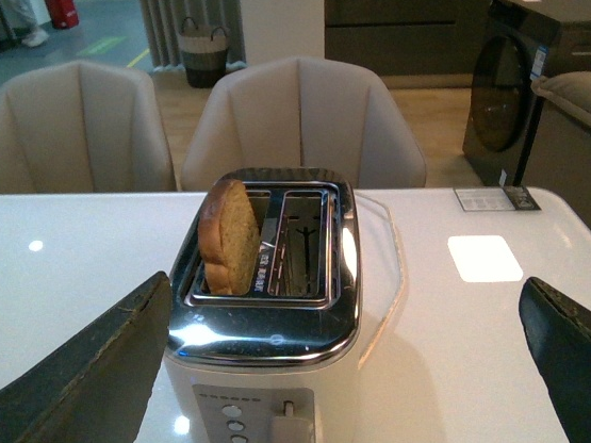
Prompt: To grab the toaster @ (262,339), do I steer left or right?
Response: Left

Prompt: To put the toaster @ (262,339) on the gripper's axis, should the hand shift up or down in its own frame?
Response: Down

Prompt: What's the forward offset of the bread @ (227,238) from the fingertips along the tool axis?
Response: 196 mm

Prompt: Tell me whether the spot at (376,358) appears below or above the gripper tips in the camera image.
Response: Below

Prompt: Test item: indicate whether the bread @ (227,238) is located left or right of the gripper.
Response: Left

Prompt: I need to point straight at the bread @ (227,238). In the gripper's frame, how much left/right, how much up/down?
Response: 74 mm to the left and 127 mm down

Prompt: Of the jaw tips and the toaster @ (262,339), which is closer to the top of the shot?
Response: The jaw tips

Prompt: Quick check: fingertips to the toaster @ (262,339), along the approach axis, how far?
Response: 117 mm

